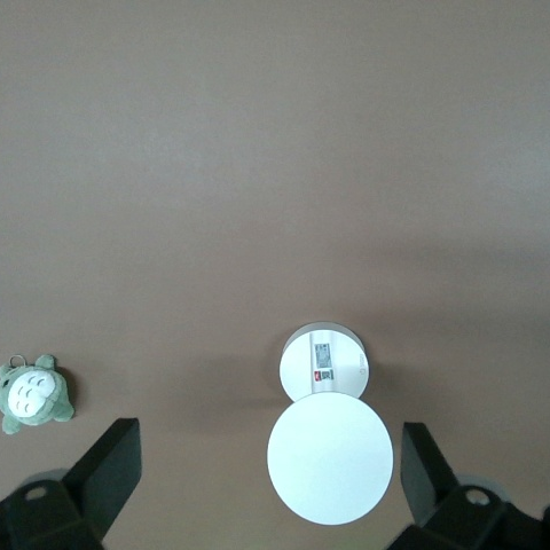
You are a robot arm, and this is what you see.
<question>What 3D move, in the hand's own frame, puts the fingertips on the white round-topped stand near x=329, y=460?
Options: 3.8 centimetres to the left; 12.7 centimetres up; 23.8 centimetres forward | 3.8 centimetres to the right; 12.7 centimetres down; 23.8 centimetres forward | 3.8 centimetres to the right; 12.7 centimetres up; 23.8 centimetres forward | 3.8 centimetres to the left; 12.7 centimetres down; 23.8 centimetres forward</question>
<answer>3.8 centimetres to the right; 12.7 centimetres down; 23.8 centimetres forward</answer>
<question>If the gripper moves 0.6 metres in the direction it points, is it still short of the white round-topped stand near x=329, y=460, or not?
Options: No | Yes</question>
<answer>No</answer>
